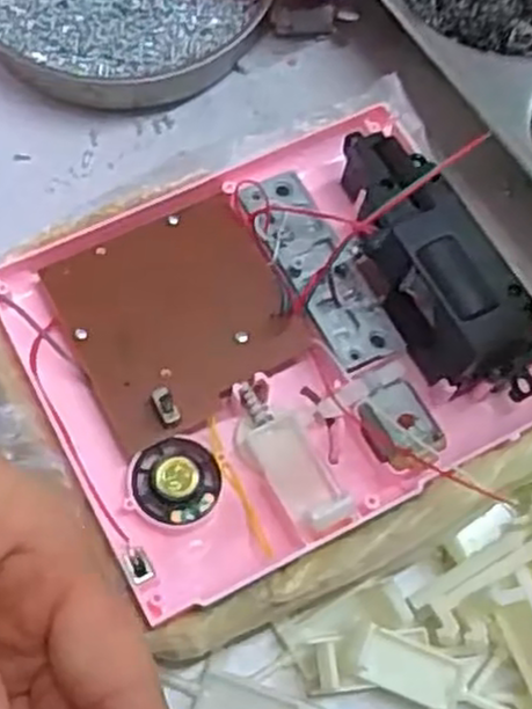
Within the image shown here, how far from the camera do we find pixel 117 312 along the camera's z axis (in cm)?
29.8

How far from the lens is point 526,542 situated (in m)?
0.29

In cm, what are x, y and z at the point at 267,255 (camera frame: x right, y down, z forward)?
(0.0, -3.4, 30.9)

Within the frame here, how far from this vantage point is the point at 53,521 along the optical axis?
0.19m

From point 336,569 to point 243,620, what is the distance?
0.03 metres

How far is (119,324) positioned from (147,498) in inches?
2.42

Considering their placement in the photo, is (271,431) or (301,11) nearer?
(271,431)

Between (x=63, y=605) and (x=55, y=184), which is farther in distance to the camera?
(x=55, y=184)

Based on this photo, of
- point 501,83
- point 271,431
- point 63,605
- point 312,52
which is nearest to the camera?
point 63,605

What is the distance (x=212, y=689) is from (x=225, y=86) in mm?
246

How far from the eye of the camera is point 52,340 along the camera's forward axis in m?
0.29

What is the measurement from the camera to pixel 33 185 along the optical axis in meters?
0.36

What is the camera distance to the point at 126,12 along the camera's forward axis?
37.7cm

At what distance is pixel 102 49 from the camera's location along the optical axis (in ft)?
1.21

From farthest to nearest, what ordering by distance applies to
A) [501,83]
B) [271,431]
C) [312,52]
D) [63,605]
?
1. [312,52]
2. [501,83]
3. [271,431]
4. [63,605]

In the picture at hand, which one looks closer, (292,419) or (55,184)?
(292,419)

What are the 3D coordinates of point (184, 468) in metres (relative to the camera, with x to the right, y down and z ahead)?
(-0.026, 0.036, 0.275)

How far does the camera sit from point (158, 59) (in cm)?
36.4

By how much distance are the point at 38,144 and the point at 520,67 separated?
0.19 m

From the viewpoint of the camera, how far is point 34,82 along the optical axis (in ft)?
1.19

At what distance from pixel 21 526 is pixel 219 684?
4.76 inches

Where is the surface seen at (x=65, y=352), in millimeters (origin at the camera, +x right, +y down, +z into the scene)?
(-68, -1, 293)

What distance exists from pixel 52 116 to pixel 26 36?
33 mm
